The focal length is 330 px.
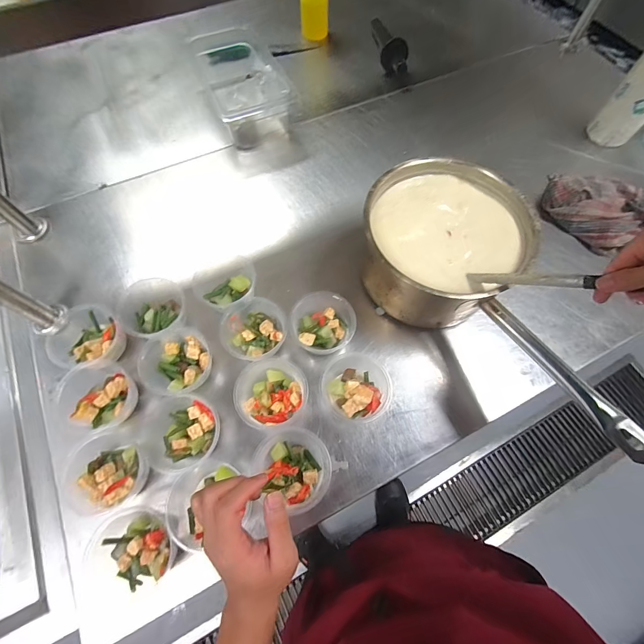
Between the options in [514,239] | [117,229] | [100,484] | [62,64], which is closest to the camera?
[100,484]

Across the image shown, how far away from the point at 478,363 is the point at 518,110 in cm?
58.7

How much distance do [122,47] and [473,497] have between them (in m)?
1.848

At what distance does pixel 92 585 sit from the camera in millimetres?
439

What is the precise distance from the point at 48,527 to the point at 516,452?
1430 millimetres

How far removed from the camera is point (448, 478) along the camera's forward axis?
127.8 centimetres

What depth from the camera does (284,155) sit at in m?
0.753

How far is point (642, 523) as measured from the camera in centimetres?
149.1

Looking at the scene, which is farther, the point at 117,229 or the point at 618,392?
the point at 618,392

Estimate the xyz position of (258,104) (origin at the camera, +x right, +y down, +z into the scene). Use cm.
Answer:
(-13.2, -45.0, 68.9)

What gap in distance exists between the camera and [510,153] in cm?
78.6

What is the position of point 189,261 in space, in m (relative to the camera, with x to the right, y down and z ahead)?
(-0.256, -0.117, 0.643)

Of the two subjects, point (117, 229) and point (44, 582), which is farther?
point (117, 229)

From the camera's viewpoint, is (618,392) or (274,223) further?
(618,392)

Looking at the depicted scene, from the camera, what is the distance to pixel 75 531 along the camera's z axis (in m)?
0.452

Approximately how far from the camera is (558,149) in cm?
77.7

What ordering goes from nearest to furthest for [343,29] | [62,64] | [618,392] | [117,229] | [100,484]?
[100,484], [117,229], [62,64], [343,29], [618,392]

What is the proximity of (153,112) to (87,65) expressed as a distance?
10.94 inches

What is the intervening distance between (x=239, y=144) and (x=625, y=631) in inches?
93.07

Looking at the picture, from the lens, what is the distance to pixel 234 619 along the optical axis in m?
0.306

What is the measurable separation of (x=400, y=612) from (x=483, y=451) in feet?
3.844

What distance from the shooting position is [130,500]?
1.445 feet

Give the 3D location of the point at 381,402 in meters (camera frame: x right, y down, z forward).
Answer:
(0.087, 0.118, 0.489)
